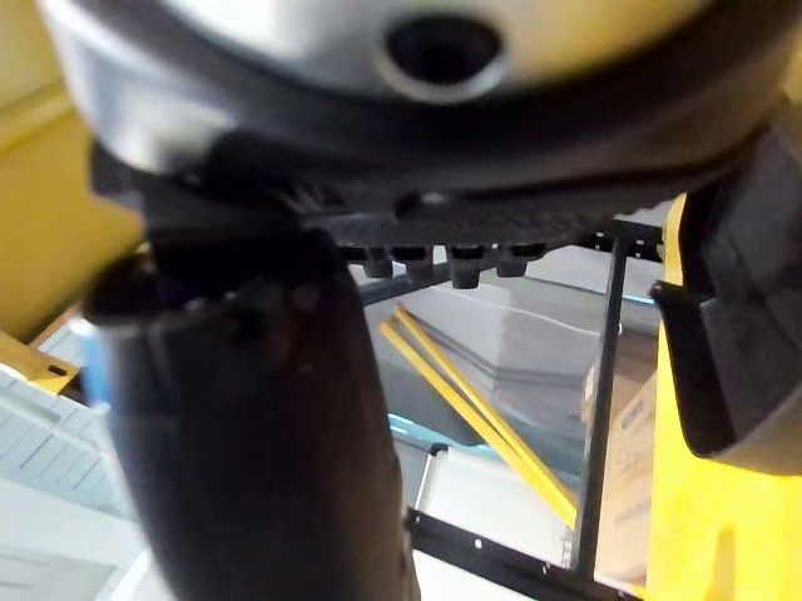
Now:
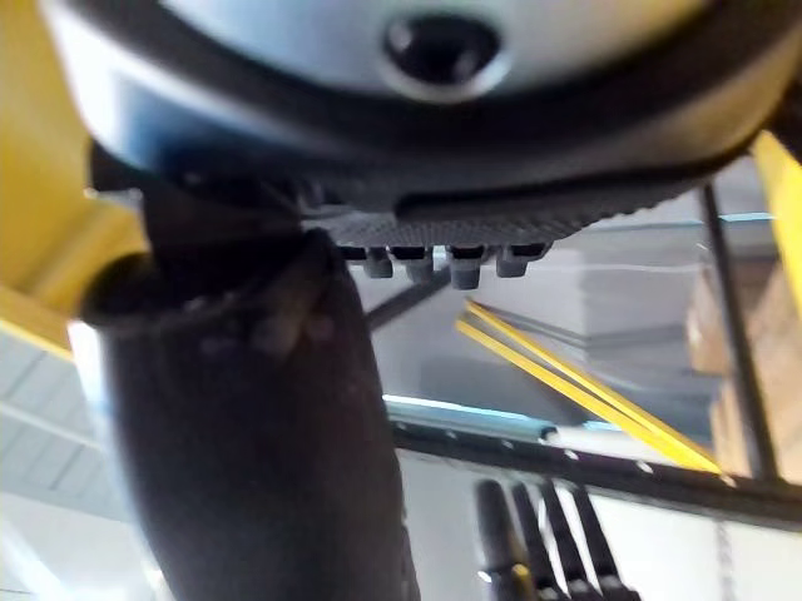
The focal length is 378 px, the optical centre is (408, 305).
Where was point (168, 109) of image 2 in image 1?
moved
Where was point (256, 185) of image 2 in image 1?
on the gripper
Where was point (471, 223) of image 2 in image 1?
on the gripper
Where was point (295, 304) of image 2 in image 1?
on the gripper
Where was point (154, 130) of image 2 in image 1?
moved
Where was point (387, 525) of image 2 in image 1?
on the gripper
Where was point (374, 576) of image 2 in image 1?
on the gripper
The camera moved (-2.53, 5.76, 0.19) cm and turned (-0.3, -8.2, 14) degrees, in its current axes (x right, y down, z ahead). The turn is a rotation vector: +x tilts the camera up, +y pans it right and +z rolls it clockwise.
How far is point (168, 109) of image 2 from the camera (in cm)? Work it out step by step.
Same point in image 1: it moved, so can't triangulate
Depth by eye ≈ 5.3 cm
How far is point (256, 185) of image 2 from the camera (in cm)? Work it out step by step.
Same point in image 1: it moves with the camera, so can't triangulate
Depth by eye ≈ 6.2 cm
